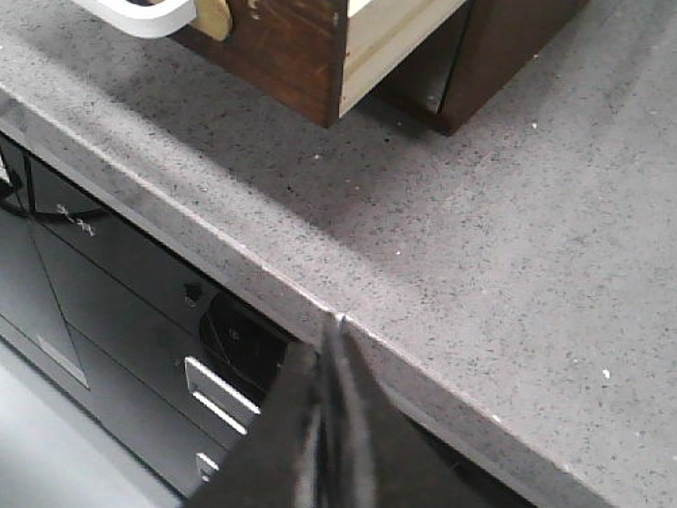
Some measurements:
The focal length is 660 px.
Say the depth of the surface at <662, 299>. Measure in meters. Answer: 0.413 m
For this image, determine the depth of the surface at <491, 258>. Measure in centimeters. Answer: 41.6 cm
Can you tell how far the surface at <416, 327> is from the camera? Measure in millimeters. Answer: 381 mm
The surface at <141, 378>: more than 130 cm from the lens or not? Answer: no
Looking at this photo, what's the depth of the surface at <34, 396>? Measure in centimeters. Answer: 127.4 cm
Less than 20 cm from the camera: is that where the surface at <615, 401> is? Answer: no
